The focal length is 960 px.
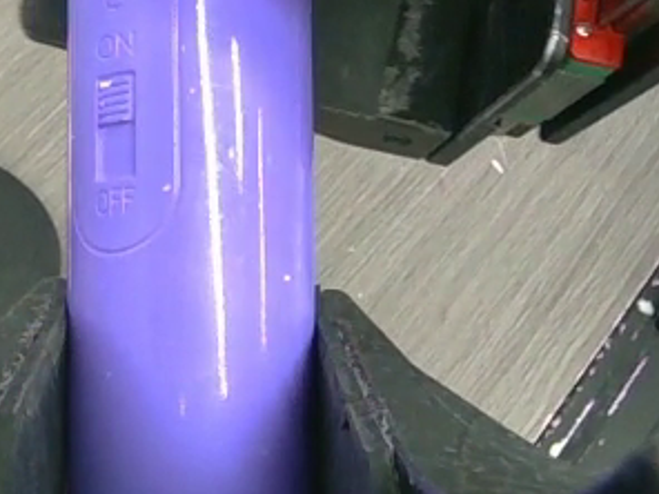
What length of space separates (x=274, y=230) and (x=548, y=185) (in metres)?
0.43

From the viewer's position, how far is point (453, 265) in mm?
500

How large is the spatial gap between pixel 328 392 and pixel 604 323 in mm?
422

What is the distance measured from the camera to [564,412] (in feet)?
1.59

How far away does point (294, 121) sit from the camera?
124 mm

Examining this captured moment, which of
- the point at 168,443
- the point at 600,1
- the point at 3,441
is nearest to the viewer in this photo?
the point at 3,441

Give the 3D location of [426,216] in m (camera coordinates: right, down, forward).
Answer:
(0.048, -0.016, 0.506)

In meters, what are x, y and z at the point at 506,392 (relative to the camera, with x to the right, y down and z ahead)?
(0.083, 0.070, 0.482)

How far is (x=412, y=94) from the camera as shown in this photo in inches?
6.77

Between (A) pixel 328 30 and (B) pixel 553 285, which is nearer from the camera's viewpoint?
(A) pixel 328 30

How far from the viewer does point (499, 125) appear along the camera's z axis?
0.16 m

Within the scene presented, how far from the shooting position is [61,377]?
0.386 feet

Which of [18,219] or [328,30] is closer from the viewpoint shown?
[328,30]

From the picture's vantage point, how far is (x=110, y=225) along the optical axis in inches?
4.61

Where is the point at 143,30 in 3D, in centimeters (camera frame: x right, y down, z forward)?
(-2.3, -2.7, 11.7)

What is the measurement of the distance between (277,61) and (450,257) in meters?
0.39

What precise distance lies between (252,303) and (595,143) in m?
0.47

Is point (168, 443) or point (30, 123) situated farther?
point (30, 123)

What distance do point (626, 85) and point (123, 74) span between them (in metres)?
0.07

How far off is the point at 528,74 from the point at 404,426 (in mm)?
73

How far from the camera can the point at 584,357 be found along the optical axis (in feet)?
1.64

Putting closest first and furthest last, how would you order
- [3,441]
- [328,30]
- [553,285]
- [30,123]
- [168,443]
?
[3,441]
[168,443]
[328,30]
[30,123]
[553,285]

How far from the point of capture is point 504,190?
0.52m
